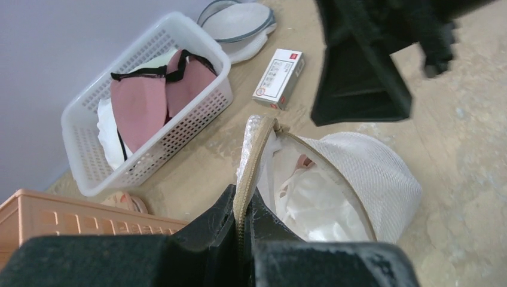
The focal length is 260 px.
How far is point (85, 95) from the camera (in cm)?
55.9
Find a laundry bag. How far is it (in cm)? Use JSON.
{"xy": [373, 183], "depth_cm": 30.4}
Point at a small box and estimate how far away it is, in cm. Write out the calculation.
Location: (277, 84)
Edge pixels: (267, 105), (292, 51)
Span in pixels = √((292 - 267)² + (105 - 51)²) = 60 px
True span ≈ 11.5 cm
Depth = focal length · true span / span in pixels = 260 · 11.5 / 60 = 49.8 cm
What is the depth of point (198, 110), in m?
0.46
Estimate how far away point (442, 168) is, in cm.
35.1
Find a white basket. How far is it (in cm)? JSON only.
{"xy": [176, 32], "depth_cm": 56.4}
